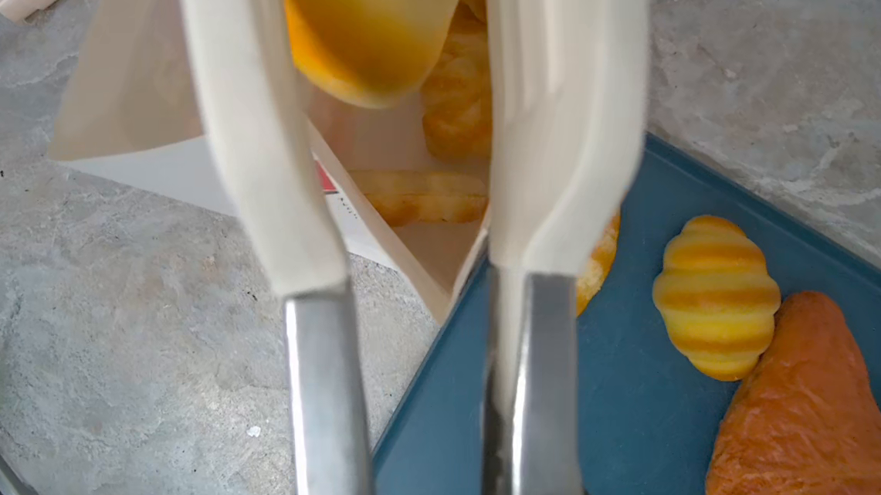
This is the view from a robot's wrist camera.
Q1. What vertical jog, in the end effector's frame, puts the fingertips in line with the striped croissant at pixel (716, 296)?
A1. Down: 11.0 cm

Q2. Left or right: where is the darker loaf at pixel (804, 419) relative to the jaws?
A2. Right

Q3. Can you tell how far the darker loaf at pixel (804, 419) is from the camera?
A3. About 29.4 cm

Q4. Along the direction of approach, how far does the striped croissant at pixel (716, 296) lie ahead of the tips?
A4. About 17.8 cm

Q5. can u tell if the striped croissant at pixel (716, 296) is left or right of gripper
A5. Right

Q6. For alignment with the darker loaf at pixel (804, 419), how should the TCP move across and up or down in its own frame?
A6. Right: 21.6 cm, down: 16.1 cm

